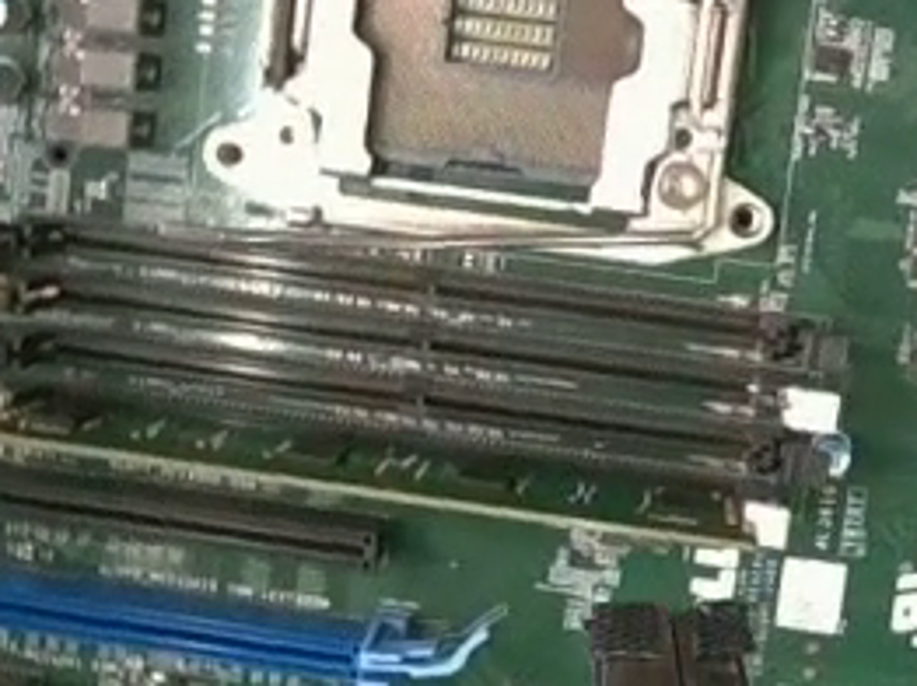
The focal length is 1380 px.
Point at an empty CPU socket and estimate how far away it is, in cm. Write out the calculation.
Position in the image: (509, 40)
Edge pixels: (272, 2), (739, 51)
Size in the image = √((739 - 272)² + (51 - 2)²) = 470 px
Physical size ≈ 8.3 cm
Distance from the camera = focal length · physical size / size in the image = 1380 · 8.3 / 470 = 24.4 cm
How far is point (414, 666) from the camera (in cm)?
24.2
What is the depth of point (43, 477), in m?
0.253
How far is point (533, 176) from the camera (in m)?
0.246
